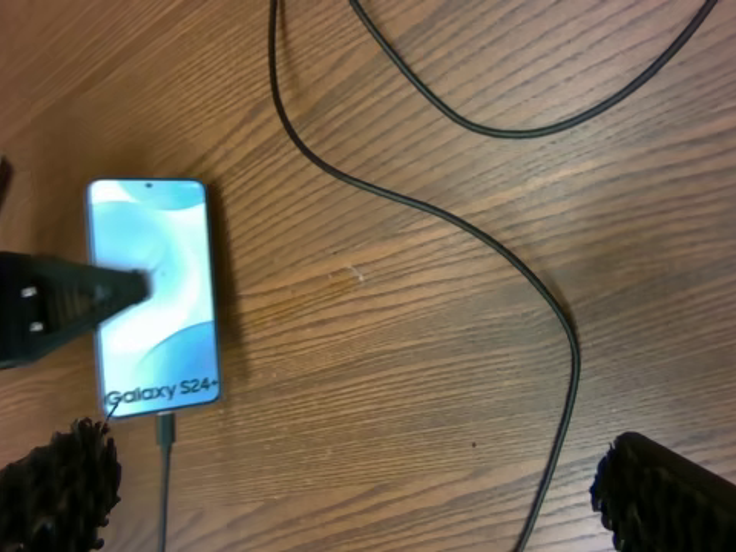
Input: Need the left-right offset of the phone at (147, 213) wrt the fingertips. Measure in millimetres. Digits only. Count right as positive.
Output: -151
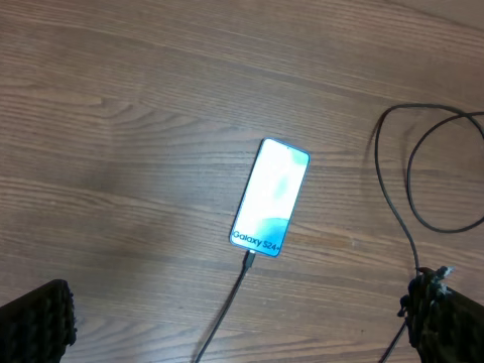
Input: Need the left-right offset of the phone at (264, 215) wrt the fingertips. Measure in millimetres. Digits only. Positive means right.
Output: +48
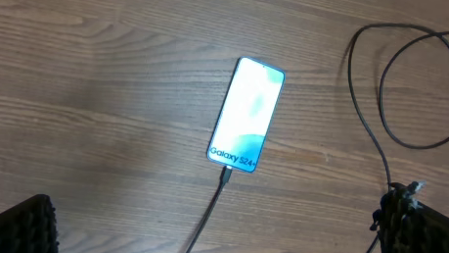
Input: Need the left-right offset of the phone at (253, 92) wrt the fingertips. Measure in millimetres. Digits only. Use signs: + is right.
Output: +67
